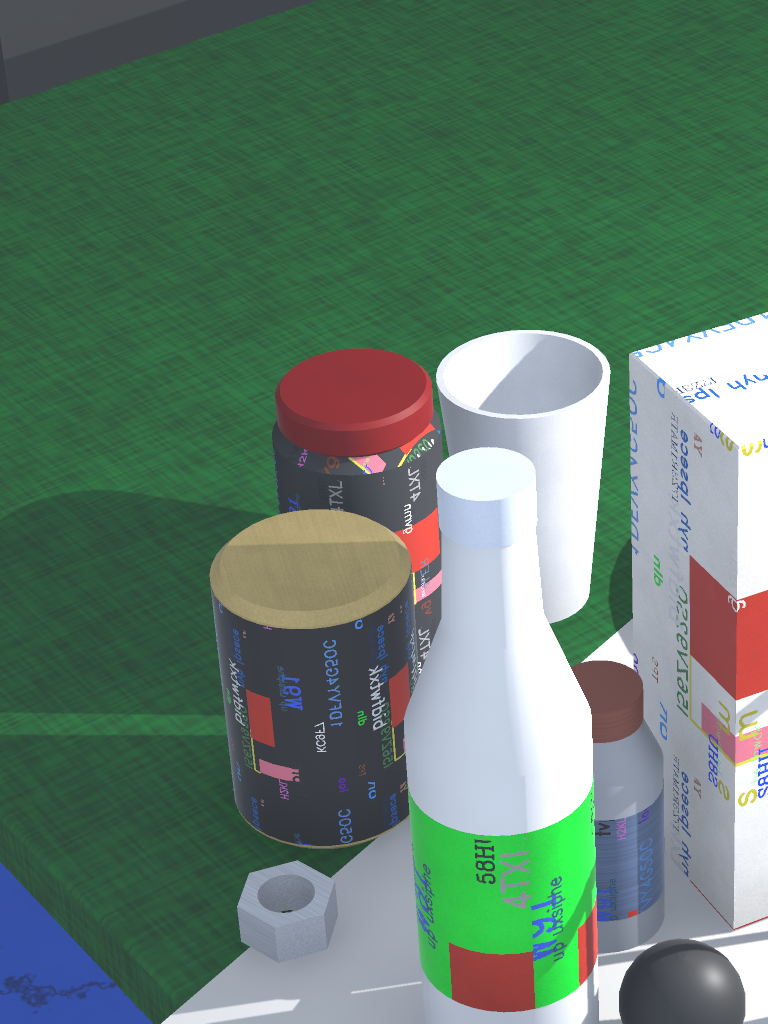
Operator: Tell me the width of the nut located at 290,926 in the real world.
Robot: 4 cm
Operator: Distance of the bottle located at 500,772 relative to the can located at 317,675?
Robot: 15 cm
